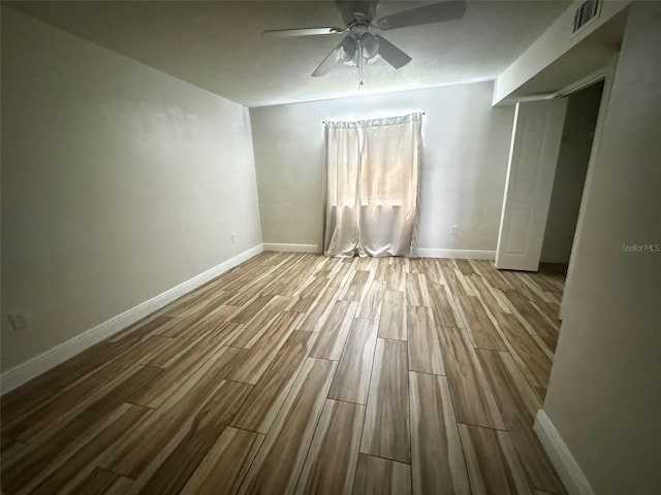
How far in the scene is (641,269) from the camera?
2.48ft

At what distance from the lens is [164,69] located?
2.32 m

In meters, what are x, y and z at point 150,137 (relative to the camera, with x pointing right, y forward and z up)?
(-1.70, 2.30, 1.04)

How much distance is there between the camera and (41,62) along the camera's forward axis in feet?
5.14

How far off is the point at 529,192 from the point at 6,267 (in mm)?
4580

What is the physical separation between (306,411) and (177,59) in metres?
2.91

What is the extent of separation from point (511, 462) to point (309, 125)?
389 centimetres

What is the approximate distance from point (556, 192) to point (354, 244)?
2.69 metres

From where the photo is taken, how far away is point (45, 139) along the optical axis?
1607 mm

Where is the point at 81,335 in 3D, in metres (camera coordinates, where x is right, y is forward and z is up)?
(-1.89, 1.85, -0.67)

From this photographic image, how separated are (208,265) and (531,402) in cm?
325

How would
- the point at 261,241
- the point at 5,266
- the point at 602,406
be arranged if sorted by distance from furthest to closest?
the point at 261,241, the point at 5,266, the point at 602,406

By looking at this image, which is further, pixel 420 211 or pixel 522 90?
pixel 420 211

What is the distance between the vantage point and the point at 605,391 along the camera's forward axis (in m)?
0.86

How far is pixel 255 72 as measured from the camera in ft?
7.97

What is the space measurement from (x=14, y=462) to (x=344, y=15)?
9.52 ft

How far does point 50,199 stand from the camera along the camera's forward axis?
1.64 metres

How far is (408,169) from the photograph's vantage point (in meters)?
3.36

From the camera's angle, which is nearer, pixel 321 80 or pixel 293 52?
pixel 293 52

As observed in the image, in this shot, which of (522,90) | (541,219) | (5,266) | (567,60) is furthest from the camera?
(541,219)

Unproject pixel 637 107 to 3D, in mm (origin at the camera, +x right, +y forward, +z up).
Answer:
(998, 792, 455)

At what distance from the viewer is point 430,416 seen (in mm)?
1296
